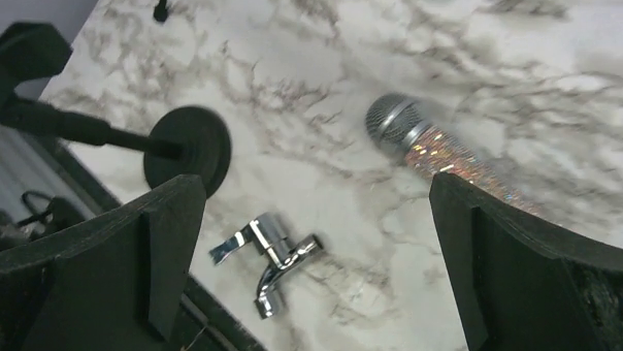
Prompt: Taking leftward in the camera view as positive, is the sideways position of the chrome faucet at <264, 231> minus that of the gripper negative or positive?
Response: positive

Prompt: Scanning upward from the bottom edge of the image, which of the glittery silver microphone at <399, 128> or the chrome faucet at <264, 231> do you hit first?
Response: the chrome faucet

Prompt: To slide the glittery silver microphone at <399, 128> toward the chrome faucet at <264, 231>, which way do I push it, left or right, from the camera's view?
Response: left

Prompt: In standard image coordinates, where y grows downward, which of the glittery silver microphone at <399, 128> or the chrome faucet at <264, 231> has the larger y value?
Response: the chrome faucet

